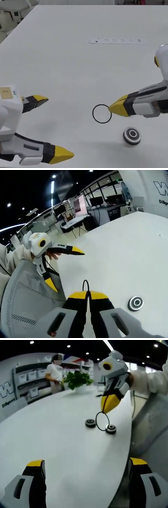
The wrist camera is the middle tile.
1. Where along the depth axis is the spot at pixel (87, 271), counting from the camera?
Close to 28.9 cm.
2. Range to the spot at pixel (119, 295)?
Roughly 16.9 cm from the viewpoint.
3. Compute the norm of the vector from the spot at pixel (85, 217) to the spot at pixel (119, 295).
Estimated: 64.6 cm.
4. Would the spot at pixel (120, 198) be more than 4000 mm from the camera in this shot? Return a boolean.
False
